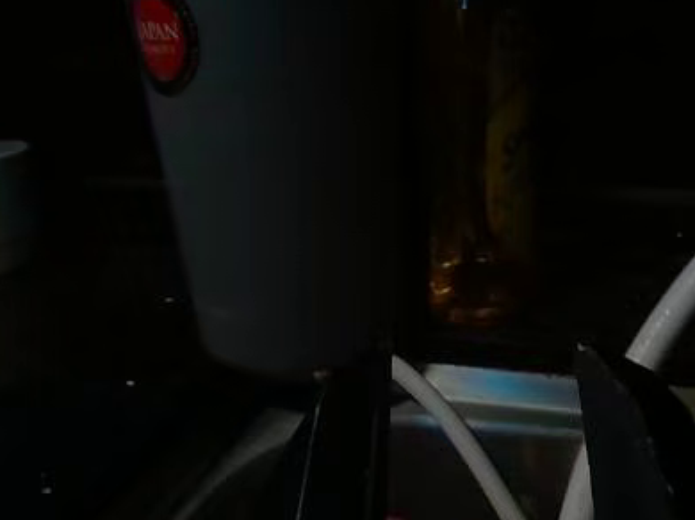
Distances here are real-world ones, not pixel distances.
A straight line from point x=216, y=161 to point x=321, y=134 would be 5 centimeters long.
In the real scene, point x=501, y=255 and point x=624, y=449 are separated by 30 centimeters, point to point.
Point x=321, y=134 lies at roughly 32 centimeters from the camera.
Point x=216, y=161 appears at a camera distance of 33 centimeters.
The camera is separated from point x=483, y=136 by 35 centimeters.
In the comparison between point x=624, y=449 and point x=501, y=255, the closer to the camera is point x=624, y=449.
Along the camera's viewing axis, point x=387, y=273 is 37 centimeters out.
